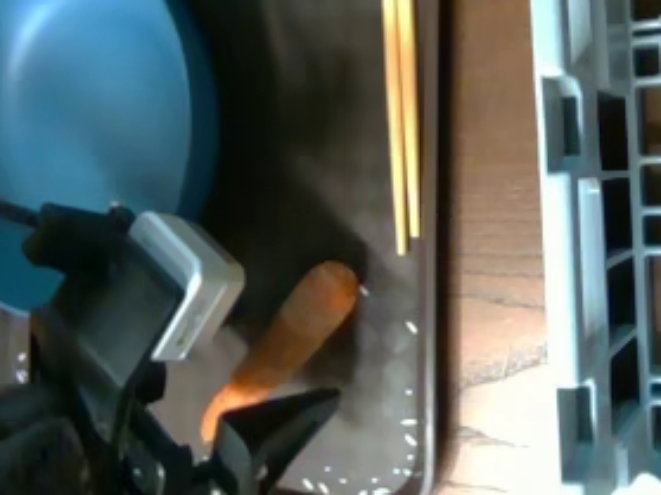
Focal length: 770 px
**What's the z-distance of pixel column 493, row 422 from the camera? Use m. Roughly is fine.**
Roughly 0.35 m from the viewpoint.

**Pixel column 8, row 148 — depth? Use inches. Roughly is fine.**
Somewhere near 18 in.

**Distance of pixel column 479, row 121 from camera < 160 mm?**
No

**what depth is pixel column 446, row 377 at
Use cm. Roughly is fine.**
36 cm from the camera.

